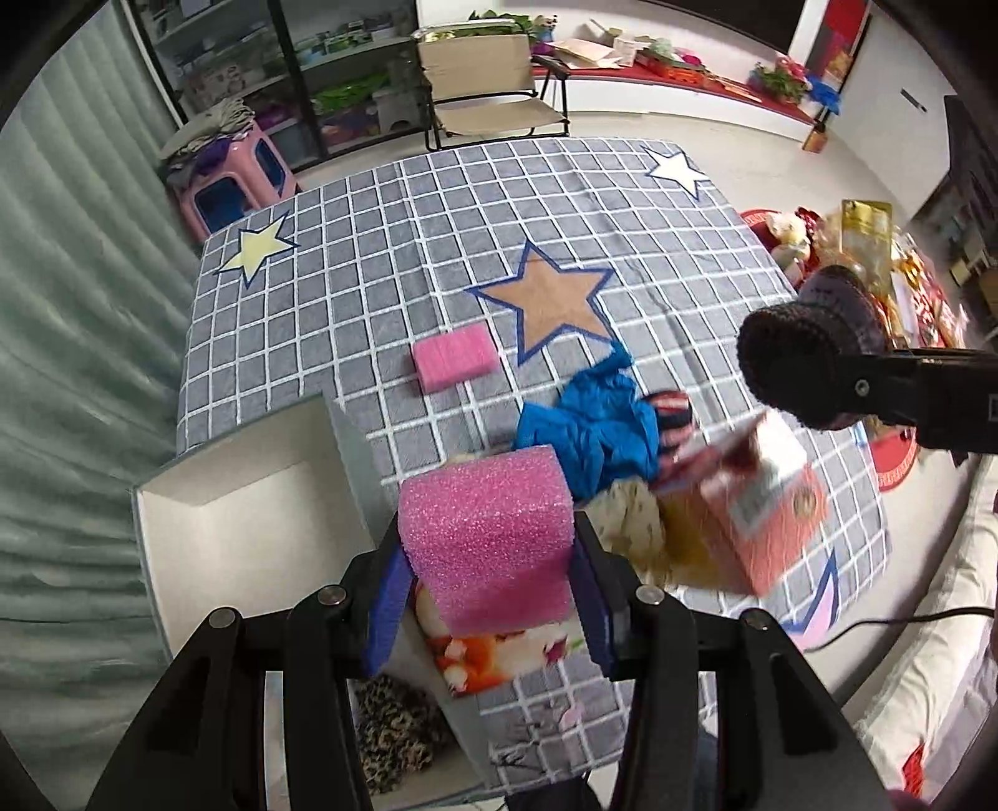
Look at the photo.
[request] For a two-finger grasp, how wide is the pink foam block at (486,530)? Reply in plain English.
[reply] I'd say 4.4 cm.
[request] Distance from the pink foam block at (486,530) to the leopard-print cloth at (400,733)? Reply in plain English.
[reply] roughly 22.9 cm
